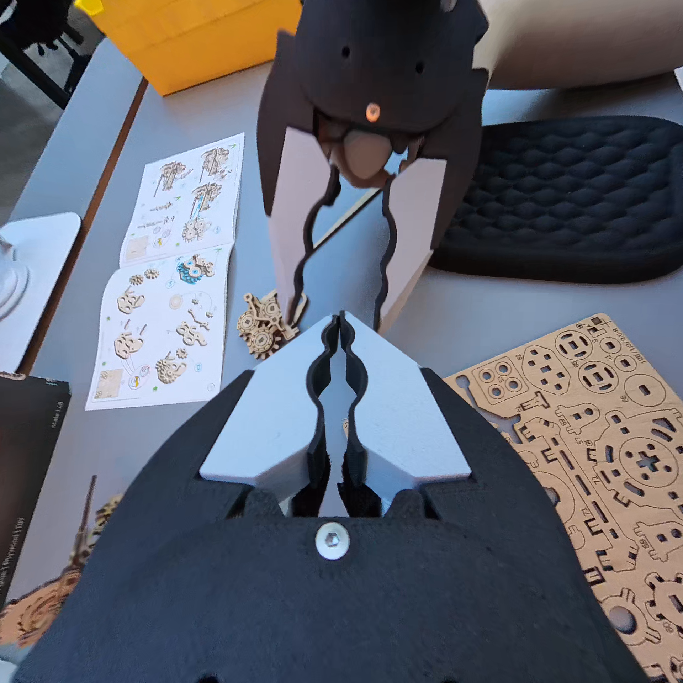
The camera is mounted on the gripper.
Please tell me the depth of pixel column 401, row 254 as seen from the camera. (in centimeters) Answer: 15.2
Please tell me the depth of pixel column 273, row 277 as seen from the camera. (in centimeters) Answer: 25.7
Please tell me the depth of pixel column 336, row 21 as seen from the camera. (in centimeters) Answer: 11.2
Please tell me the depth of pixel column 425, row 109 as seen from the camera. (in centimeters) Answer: 12.2
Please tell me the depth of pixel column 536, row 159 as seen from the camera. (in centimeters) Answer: 20.6
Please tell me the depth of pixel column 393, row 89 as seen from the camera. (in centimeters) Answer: 12.0
